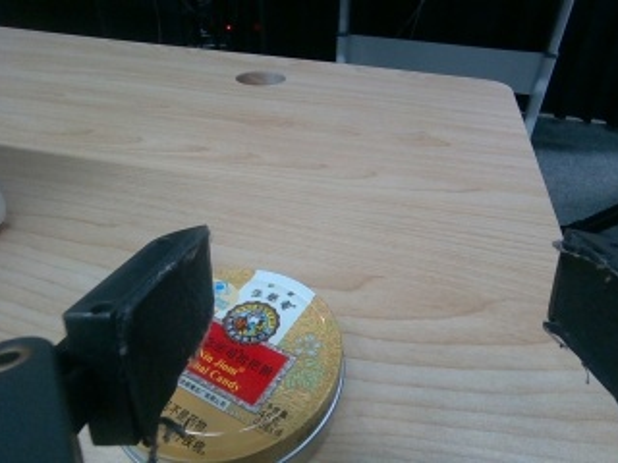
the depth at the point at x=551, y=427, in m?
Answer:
I'd say 0.133 m.
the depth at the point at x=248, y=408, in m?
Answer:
I'd say 0.115 m.
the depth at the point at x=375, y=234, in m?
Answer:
I'd say 0.217 m.
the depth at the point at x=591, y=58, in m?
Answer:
I'd say 1.467 m.
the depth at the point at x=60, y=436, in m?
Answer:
I'd say 0.048 m.
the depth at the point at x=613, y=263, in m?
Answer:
I'd say 0.073 m.
